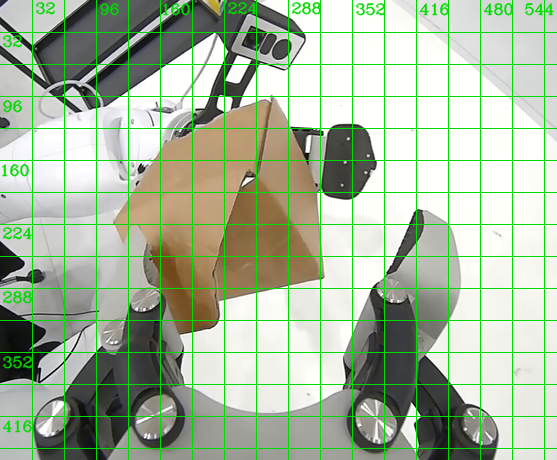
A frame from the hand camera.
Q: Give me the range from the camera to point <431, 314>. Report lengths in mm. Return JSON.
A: {"answer_mm": 85}
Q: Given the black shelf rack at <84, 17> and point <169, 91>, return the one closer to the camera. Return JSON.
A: {"answer": "point <169, 91>"}
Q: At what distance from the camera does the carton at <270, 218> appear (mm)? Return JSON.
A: {"answer_mm": 139}
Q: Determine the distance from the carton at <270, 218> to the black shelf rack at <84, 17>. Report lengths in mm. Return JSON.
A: {"answer_mm": 1476}
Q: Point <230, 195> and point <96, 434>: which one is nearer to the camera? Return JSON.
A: {"answer": "point <96, 434>"}
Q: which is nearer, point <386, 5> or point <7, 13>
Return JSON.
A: {"answer": "point <386, 5>"}
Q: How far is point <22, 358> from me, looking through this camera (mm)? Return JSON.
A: {"answer_mm": 818}
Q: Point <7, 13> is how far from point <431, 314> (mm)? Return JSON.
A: {"answer_mm": 2792}
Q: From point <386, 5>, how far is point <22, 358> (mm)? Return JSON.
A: {"answer_mm": 1215}
